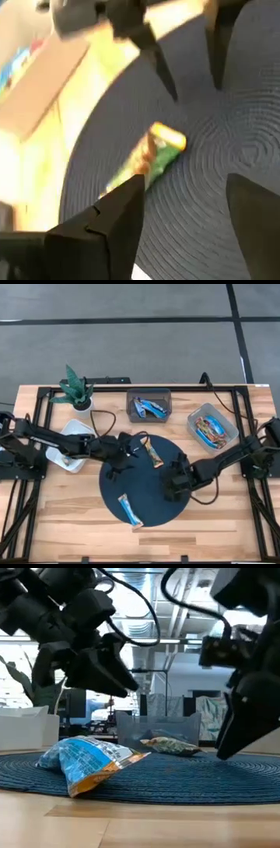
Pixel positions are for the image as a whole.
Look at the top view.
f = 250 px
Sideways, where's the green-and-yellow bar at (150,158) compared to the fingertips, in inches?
0.9 in to the left
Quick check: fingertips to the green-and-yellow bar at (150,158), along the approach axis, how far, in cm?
About 9.9 cm
